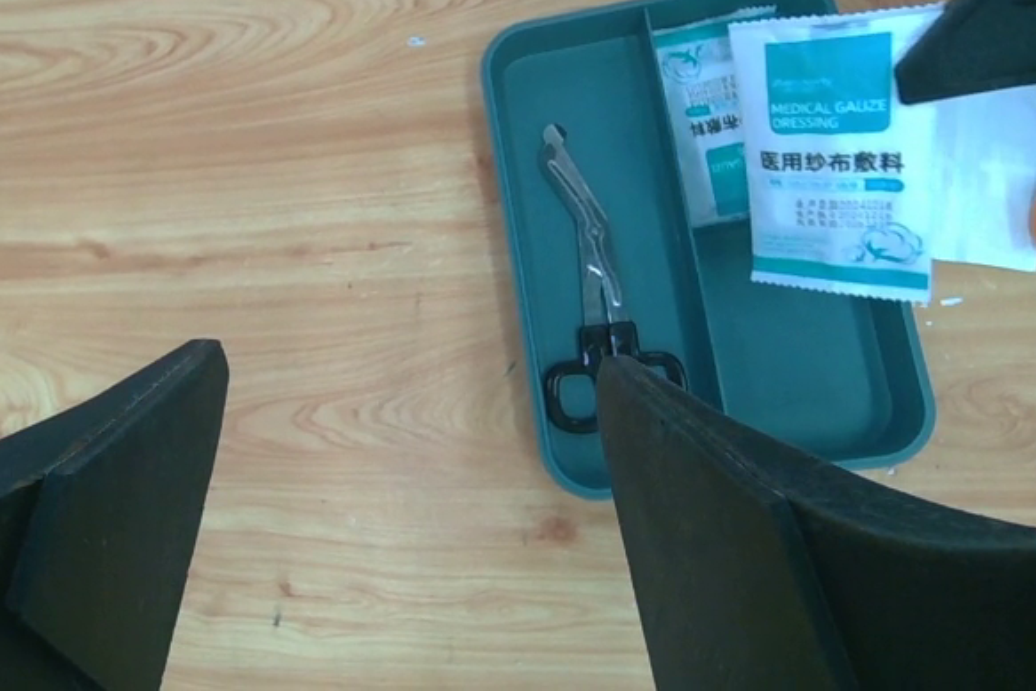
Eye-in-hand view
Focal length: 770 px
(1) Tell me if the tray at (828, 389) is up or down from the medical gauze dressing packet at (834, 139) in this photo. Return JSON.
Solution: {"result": "down"}
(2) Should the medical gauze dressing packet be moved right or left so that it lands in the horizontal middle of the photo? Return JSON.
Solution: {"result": "left"}
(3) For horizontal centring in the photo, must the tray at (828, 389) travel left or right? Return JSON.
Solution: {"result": "left"}
